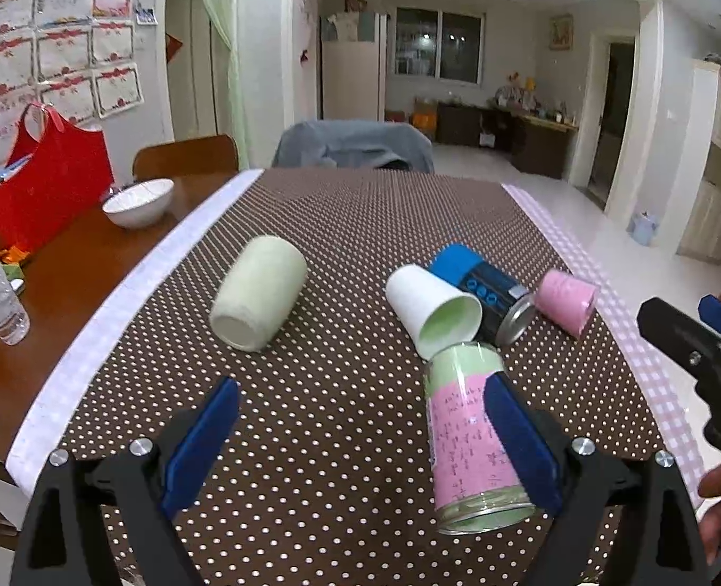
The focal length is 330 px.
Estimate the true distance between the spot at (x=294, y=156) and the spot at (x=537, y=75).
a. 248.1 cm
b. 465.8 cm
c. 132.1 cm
b. 465.8 cm
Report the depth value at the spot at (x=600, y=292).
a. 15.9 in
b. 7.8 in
a. 15.9 in
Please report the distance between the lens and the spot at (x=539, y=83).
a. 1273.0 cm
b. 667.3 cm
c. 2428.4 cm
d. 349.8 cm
d. 349.8 cm
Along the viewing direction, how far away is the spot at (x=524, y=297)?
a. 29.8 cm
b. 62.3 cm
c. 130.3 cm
a. 29.8 cm
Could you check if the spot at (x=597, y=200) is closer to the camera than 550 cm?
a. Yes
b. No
a. Yes
